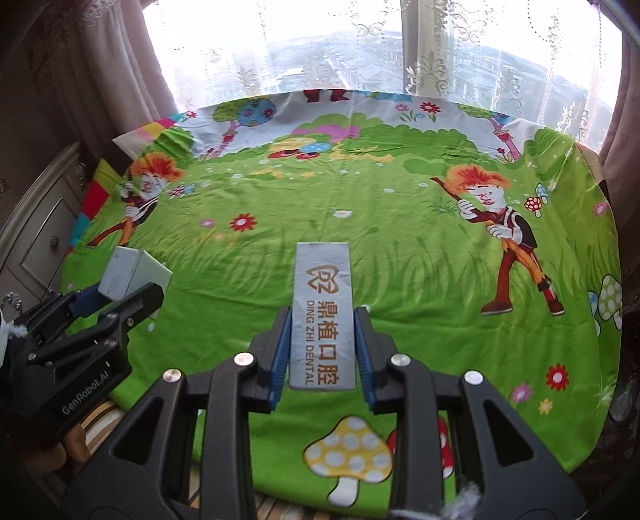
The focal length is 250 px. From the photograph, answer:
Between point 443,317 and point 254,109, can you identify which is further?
point 254,109

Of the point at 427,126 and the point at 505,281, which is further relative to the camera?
the point at 427,126

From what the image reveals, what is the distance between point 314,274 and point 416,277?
0.138m

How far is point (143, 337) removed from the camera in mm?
209

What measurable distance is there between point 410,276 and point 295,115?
1.467 ft

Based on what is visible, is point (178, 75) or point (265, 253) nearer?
point (265, 253)

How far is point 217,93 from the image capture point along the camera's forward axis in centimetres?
52.1

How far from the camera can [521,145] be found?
1.027 feet

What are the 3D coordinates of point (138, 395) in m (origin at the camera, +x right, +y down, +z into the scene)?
(-0.191, 0.151, 0.164)

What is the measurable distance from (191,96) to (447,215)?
0.691 m

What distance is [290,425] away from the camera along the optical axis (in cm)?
15.3

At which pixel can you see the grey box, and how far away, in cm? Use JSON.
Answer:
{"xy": [128, 276], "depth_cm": 12.1}

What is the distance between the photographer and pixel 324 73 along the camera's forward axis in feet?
1.550

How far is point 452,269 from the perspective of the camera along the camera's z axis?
0.225 metres

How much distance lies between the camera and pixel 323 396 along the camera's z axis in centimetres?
16.7

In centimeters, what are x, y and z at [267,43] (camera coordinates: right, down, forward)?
(-13.4, -48.8, 41.9)

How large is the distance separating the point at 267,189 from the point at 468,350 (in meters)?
0.323

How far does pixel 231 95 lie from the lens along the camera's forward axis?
0.525 m
